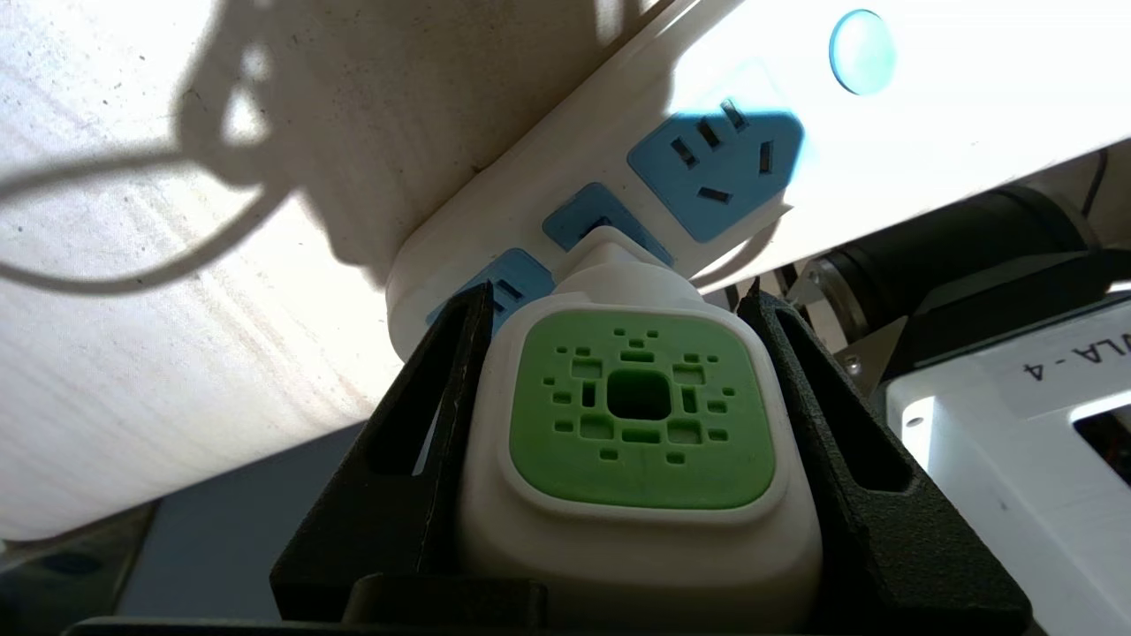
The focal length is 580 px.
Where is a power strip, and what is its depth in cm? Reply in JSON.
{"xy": [665, 157], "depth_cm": 14.2}
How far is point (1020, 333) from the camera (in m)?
0.347
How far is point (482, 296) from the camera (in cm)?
11.5
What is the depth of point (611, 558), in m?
0.067
